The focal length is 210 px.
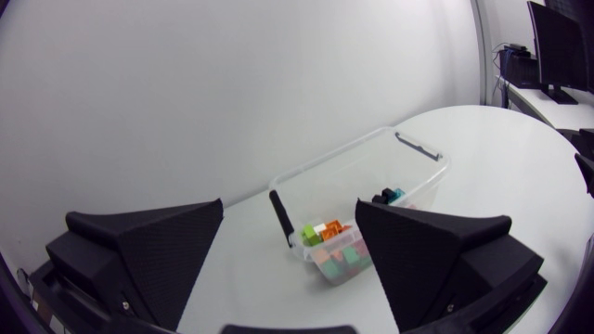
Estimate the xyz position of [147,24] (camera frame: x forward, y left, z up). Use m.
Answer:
(0.389, 0.375, 0.337)

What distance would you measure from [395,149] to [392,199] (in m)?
0.115

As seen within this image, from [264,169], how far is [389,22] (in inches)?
27.31

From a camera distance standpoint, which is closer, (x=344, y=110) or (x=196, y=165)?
(x=196, y=165)

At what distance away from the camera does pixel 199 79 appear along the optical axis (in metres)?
0.501

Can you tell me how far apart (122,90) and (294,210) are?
1.810 feet

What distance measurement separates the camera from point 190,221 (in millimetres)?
71

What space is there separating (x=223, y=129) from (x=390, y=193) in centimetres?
46.8

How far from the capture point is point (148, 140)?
507mm

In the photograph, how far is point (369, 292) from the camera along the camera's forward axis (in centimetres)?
29.2

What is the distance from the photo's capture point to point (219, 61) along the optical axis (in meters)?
0.501

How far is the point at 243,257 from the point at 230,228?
0.123 m

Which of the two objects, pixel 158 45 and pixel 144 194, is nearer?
pixel 158 45

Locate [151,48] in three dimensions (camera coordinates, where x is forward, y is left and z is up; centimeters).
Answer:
(42.2, 36.1, 27.1)

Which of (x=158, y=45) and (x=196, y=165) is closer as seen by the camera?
(x=158, y=45)

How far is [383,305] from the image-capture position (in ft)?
0.849

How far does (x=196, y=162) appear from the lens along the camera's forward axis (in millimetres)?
581

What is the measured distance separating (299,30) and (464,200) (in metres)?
0.627

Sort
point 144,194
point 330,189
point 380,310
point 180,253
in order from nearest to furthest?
point 180,253
point 380,310
point 330,189
point 144,194

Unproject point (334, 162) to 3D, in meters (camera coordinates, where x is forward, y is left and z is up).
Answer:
(0.407, -0.091, -0.023)

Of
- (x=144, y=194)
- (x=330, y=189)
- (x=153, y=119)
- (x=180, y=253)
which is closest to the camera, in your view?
(x=180, y=253)

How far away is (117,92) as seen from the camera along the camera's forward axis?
425 mm

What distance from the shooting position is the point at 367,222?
90 millimetres
